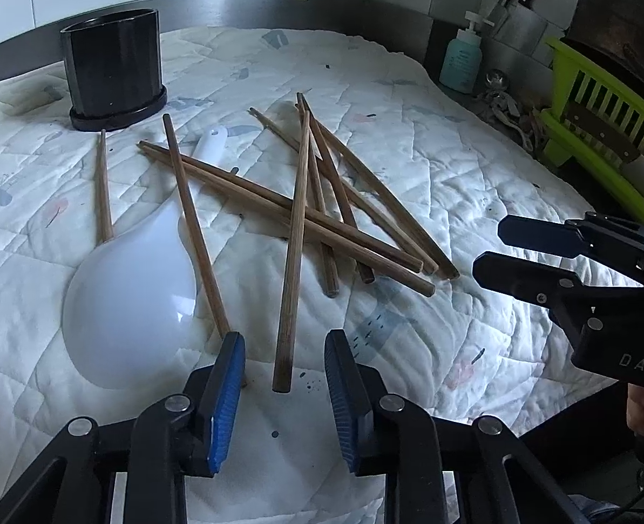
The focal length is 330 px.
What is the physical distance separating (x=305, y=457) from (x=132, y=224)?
0.164 meters

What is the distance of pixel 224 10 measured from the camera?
0.391m

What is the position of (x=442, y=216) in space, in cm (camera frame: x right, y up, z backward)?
(9.0, 3.3, -23.4)

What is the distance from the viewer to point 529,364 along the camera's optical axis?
0.173 meters

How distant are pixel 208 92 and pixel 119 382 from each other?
1.066ft

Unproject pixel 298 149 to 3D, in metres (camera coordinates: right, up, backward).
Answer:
(-0.018, 0.090, -0.257)

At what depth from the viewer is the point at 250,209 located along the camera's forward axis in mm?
204

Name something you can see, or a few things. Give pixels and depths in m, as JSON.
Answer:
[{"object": "steel tabletop", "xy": [396, 15], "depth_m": 0.530}, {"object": "white spoon", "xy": [132, 306], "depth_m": 0.143}, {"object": "quilted cloth", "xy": [473, 158], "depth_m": 0.311}, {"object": "black holder", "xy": [115, 67], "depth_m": 0.217}]

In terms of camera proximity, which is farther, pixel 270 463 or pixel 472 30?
pixel 472 30

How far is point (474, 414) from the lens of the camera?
14.9 cm

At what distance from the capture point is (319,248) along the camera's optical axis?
192 mm

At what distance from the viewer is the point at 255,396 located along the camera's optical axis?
0.131 m

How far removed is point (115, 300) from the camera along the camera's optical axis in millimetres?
142

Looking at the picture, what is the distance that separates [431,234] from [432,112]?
242 millimetres

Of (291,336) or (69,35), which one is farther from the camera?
(69,35)

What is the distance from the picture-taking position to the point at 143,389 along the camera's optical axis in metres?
0.121

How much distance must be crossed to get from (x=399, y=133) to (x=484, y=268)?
0.210 m

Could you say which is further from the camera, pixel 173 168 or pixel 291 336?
pixel 173 168
